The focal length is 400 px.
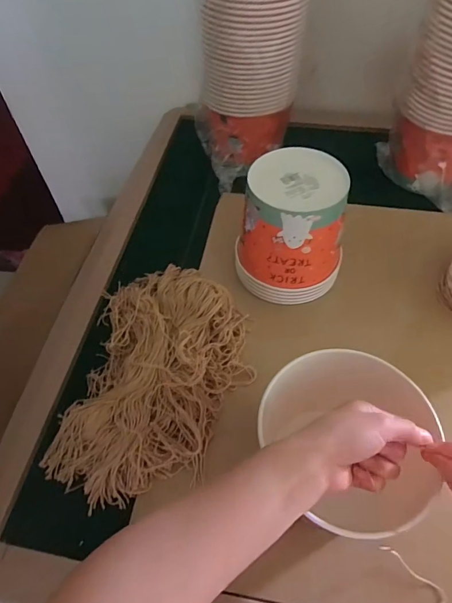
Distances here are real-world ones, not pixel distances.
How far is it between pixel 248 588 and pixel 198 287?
1.111 feet

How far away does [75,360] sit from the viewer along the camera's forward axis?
1.815 ft

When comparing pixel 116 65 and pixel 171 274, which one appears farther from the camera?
pixel 116 65

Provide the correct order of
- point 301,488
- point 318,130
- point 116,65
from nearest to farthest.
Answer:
point 301,488 < point 318,130 < point 116,65

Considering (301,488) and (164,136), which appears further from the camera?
(164,136)

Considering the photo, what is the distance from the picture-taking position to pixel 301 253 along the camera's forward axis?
52.0 centimetres

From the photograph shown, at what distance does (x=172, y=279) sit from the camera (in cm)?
56.4

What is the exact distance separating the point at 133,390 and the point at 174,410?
56 mm

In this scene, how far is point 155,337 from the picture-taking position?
50.0cm

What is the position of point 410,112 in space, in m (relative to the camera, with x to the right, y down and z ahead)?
(0.300, -0.307, 0.644)

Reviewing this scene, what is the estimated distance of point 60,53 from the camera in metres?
1.050

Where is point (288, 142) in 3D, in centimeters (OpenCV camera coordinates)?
(13.2, -33.4, 83.5)

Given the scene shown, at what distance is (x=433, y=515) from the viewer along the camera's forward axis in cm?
42.0

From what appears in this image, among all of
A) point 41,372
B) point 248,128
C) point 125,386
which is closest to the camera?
point 125,386

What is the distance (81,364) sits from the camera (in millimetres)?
554

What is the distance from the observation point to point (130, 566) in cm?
26.5

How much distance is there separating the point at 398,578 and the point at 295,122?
2.569ft

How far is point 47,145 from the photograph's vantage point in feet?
3.712

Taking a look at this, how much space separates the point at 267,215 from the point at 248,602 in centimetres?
41.7

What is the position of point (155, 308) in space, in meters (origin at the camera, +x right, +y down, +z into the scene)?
(-0.096, 0.009, 0.539)

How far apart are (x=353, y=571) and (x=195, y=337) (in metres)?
0.307

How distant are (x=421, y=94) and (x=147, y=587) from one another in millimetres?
712

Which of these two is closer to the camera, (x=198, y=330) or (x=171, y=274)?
(x=198, y=330)
